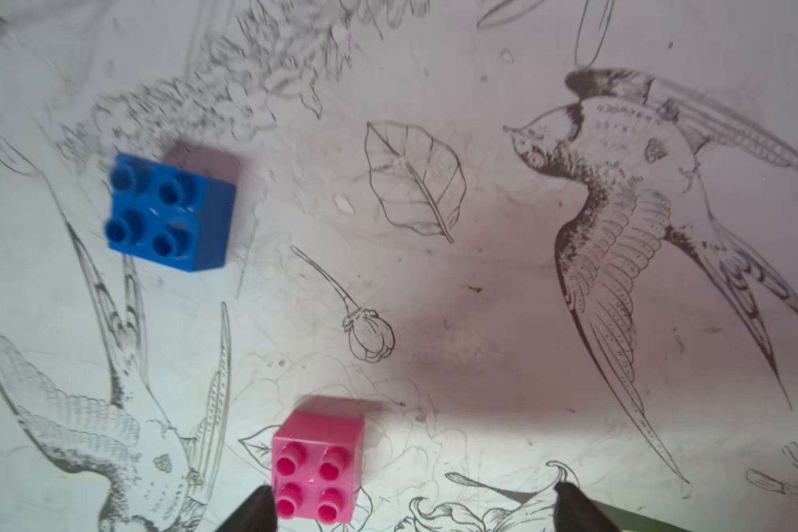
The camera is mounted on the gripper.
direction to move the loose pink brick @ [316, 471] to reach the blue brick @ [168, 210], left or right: left
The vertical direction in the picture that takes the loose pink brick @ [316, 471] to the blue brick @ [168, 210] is up.
